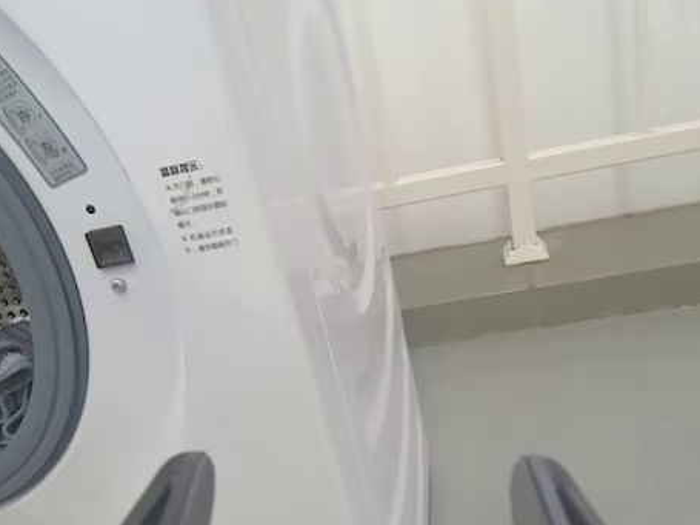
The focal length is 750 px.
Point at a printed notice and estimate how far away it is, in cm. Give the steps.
Pixel: (193, 190)
Endpoints: (187, 162), (210, 253)
Size in the image = √((210 - 187)² + (253 - 162)²) = 94 px
Real size ≈ 4.6 cm
Distance = focal length × real size / size in the image = 750 × 4.6 / 94 = 36.7 cm
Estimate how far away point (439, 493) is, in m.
0.843
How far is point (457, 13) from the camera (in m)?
1.030
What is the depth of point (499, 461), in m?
0.875
